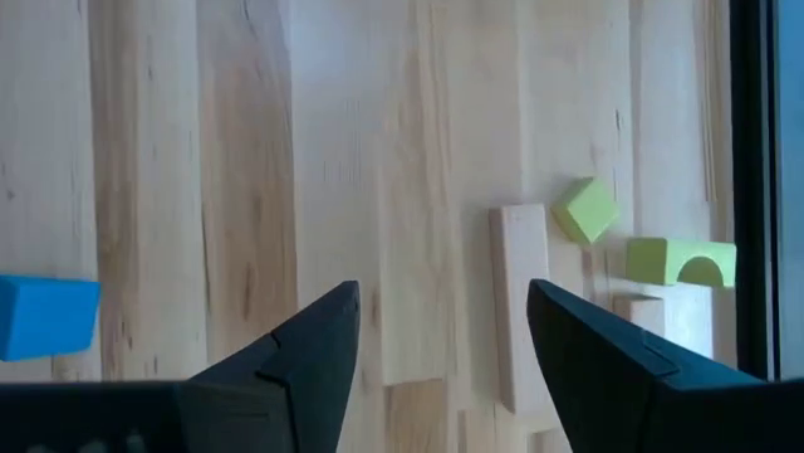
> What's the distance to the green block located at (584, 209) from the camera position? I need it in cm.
About 24.7 cm.
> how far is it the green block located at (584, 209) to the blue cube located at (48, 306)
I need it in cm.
About 27.2 cm.
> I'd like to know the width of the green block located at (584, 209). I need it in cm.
About 3.8 cm.
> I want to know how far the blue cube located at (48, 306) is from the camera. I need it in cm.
About 16.7 cm.
